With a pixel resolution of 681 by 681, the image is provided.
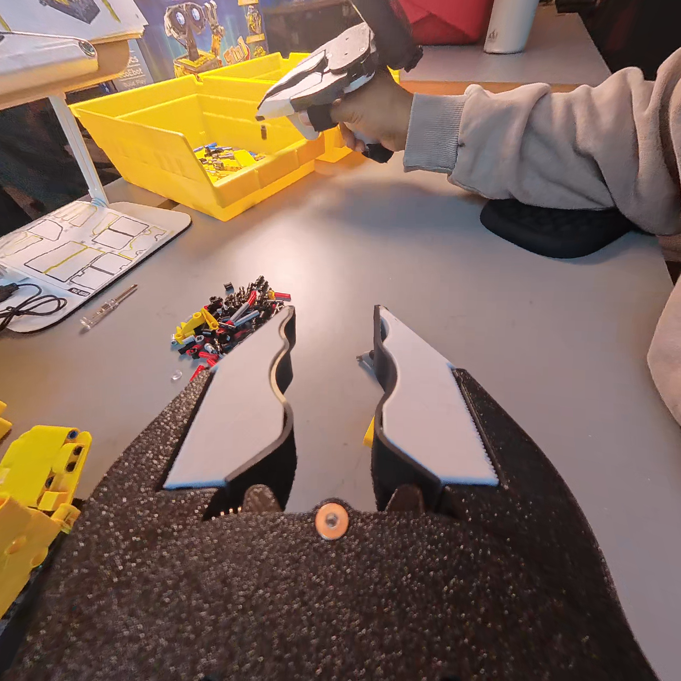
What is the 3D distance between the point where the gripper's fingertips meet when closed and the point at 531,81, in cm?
64.7

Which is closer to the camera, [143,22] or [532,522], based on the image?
[532,522]

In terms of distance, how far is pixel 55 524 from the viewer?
5.19 inches

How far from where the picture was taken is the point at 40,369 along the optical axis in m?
0.241

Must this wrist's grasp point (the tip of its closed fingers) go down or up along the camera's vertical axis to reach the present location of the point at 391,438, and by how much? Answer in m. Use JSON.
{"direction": "down", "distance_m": 0.039}

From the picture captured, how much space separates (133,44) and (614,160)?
0.661 m

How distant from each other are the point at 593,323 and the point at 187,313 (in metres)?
0.360

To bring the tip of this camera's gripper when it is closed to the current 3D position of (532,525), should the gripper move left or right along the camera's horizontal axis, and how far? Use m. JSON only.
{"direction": "right", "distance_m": 0.037}

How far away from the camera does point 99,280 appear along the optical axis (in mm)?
305

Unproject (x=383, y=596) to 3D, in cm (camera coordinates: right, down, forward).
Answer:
(0.7, 3.9, 4.3)

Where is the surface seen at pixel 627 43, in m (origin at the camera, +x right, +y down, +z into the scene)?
(0.781, -0.807, 0.777)

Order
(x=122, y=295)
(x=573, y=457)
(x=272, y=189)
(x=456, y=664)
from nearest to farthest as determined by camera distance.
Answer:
(x=456, y=664), (x=573, y=457), (x=122, y=295), (x=272, y=189)

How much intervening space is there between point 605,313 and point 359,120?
12.78 inches

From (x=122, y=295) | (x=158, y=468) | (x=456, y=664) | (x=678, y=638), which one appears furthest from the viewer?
(x=122, y=295)

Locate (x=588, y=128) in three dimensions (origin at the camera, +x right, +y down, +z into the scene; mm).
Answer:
(235, -201, 271)

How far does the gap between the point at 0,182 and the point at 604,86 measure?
7.697 ft

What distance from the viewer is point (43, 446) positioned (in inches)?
6.22

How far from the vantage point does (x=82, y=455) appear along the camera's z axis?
0.159 meters

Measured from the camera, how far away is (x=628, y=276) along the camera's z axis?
0.269 meters

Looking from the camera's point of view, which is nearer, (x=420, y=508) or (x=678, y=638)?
(x=420, y=508)

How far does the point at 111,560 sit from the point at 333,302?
0.779 feet

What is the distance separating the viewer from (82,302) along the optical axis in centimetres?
28.6

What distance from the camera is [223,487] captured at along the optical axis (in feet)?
0.203

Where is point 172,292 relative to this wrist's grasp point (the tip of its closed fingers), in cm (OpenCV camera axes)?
(-17.3, -3.5, 14.3)

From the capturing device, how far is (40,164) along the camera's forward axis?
142.8 cm

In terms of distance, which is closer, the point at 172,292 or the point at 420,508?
the point at 420,508

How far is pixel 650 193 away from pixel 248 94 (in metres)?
0.538
